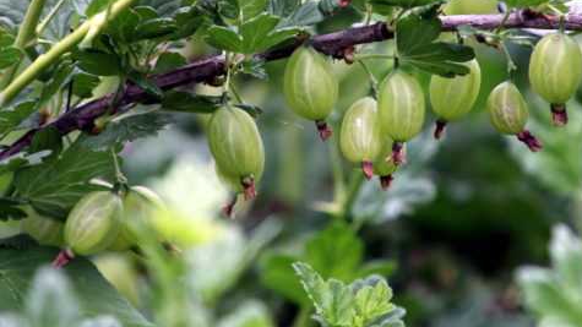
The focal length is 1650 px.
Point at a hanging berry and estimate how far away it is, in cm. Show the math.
Location: (401, 110)
Endpoints: (400, 163), (401, 70)
Size in the image = sqrt((401 - 400)**2 + (163 - 70)**2) = 93 px
Real size ~ 2.6 cm
Depth = focal length * real size / size in the image = 1650 * 2.6 / 93 = 46.1 cm
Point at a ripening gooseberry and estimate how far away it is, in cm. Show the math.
Location: (237, 148)
Endpoints: (224, 105), (249, 197)
Size in the image = sqrt((249 - 224)**2 + (197 - 105)**2) = 95 px
Real size ~ 2.6 cm
Depth = focal length * real size / size in the image = 1650 * 2.6 / 95 = 45.2 cm
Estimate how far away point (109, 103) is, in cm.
45.0
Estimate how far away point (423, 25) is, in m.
0.44
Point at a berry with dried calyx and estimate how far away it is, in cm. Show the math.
Location: (310, 87)
Endpoints: (300, 47), (324, 139)
Size in the image = sqrt((324 - 300)**2 + (139 - 47)**2) = 95 px
Real size ~ 2.6 cm
Depth = focal length * real size / size in the image = 1650 * 2.6 / 95 = 45.2 cm
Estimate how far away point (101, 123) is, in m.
0.45
